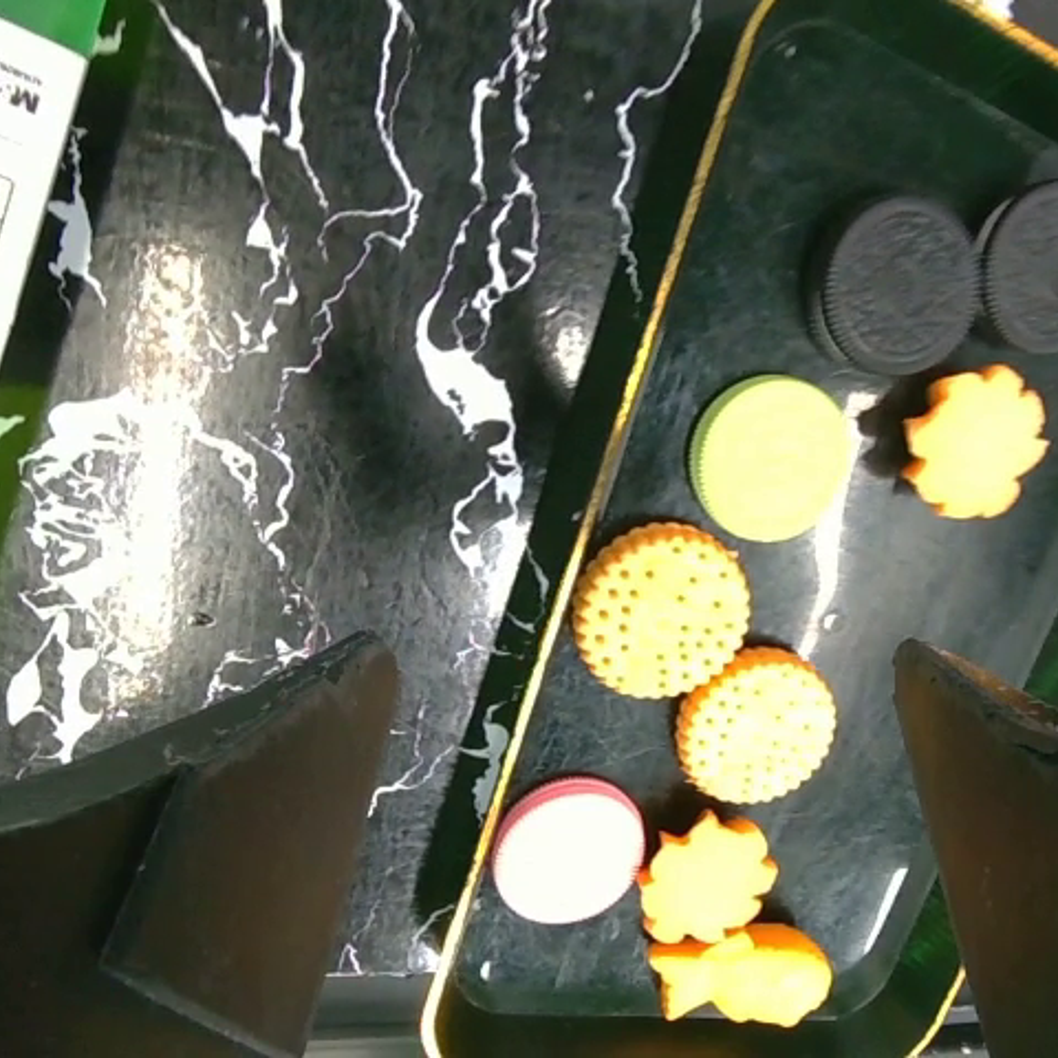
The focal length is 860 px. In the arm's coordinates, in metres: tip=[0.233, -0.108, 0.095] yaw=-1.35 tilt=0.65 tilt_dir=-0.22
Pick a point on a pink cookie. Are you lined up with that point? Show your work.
Pink cookie: at (571, 847)
Spot straight below the gripper: (571, 546)
Gap right in the picture ≈ 0.002 m
Gap up in the picture ≈ -0.094 m
Picture right, in the arm's axes = (cos(yaw), sin(yaw)) = (cos(-1.35), sin(-1.35)) = (0.219, -0.976)
Picture up, in the arm's axes = (-sin(yaw), cos(yaw)) = (0.976, 0.219)
Move = gap right × picture right + gap up × picture up = 0.002 × (0.219, -0.976) + (-0.094) × (0.976, 0.219) = (-0.091, -0.023) m
Target = tip + move = (0.233, -0.108) + (-0.091, -0.023) = (0.142, -0.131) m
Distance to move = √((-0.091)² + (-0.023)²) = 0.094 m
Lined up (within 0.02 m)? 0.094 ≥ 0.02, so no
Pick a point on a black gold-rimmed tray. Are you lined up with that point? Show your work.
Black gold-rimmed tray: at (849, 100)
Spot straight below the gripper: (571, 546)
Gap right in the picture ≈ 0.077 m
Gap up in the picture ≈ 0.107 m
Picture right, in the arm's axes = (cos(yaw), sin(yaw)) = (cos(-1.35), sin(-1.35)) = (0.219, -0.976)
Picture up, in the arm's axes = (-sin(yaw), cos(yaw)) = (0.976, 0.219)
Move = gap right × picture right + gap up × picture up = 0.077 × (0.219, -0.976) + 0.107 × (0.976, 0.219) = (0.121, -0.052) m
Target = tip + move = (0.233, -0.108) + (0.121, -0.052) = (0.354, -0.160) m
Distance to move = √(0.121² + (-0.052)²) = 0.132 m
Lined up (within 0.02 m)? 0.132 ≥ 0.02, so no
